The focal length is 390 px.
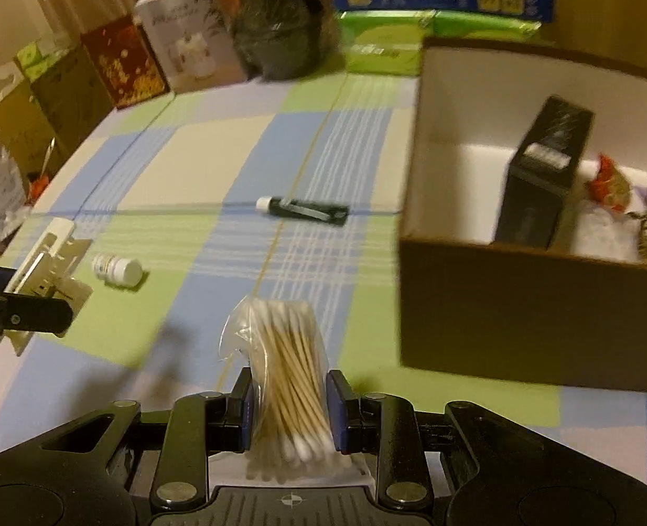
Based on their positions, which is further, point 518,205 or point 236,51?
point 236,51

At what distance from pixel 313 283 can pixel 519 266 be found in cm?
17.7

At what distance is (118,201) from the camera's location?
16.73 inches

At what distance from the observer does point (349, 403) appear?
0.334ft

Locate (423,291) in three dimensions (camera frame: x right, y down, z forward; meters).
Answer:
(0.046, 0.012, 0.174)

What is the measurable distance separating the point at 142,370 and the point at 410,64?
18.56 inches

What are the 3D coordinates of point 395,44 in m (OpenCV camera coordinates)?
(0.097, -0.283, 0.450)

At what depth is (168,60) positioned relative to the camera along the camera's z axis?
0.531 metres

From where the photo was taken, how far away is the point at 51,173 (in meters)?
1.030

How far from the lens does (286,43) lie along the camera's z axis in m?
0.475

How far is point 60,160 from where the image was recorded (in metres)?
1.044

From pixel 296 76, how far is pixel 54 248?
1.461 ft

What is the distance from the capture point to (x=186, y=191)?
1.333 feet

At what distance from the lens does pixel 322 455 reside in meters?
0.114

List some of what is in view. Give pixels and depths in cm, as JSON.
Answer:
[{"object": "brown cardboard box", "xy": [527, 309], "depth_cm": 16.3}, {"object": "white cap", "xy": [262, 204], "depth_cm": 35.4}, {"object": "clip", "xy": [48, 268], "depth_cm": 18.7}, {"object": "small white bottle", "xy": [118, 268], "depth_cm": 31.5}]

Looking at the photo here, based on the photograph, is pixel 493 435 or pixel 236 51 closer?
pixel 493 435

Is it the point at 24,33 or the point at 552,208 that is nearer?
the point at 552,208

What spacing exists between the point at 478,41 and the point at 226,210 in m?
0.283
